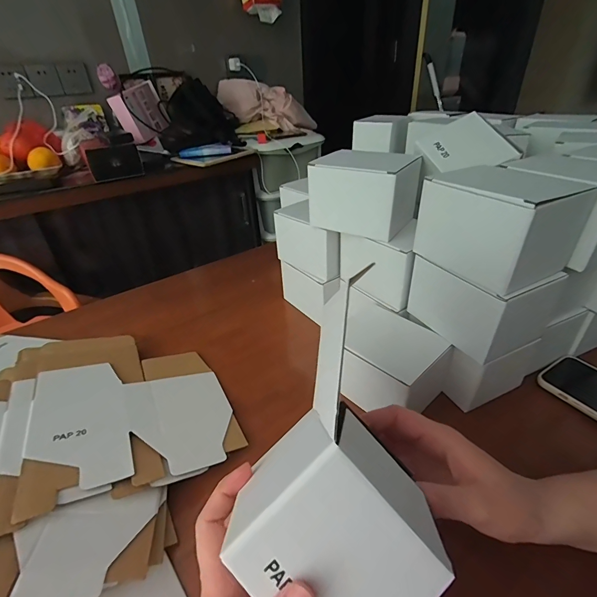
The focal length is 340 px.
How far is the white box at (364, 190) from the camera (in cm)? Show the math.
Edges: (308, 193), (418, 193)
Real span ~ 14.6 cm
Span in pixels = 418 - 308 = 110 px
Distance = focal length * real span / span in pixels = 340 * 14.6 / 110 = 45.1 cm
